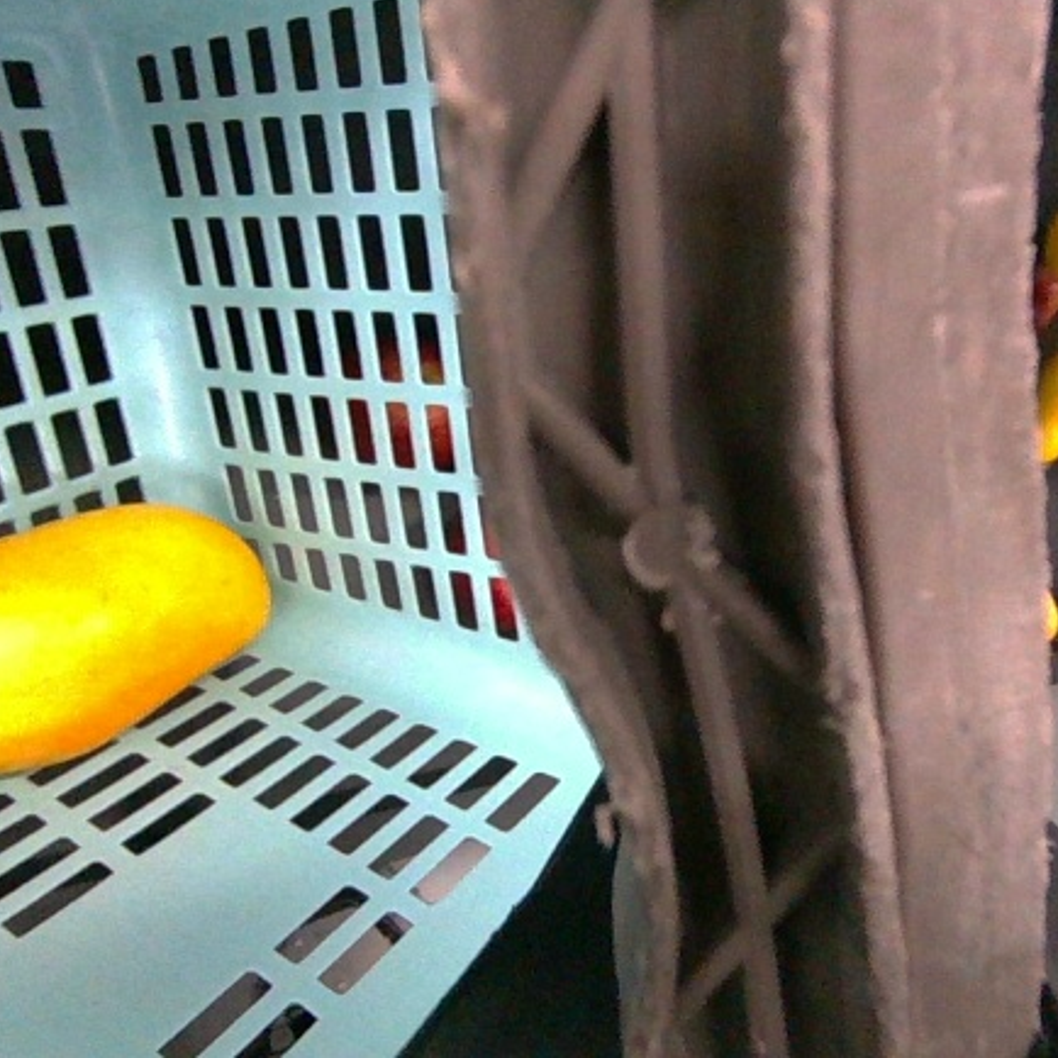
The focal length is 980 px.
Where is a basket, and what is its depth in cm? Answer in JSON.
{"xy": [171, 276], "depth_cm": 30.8}
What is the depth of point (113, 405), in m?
0.311
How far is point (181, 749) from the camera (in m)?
0.279
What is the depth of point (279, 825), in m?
0.254
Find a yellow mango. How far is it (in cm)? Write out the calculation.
Pixel: (47, 637)
Edge pixels: (36, 530), (103, 741)
Apparent size = √((103 − 36)² + (741 − 530)²) = 221 px
Real size ≈ 6.1 cm
Distance from the camera = focal length × real size ÷ apparent size = 980 × 6.1 ÷ 221 = 27.0 cm
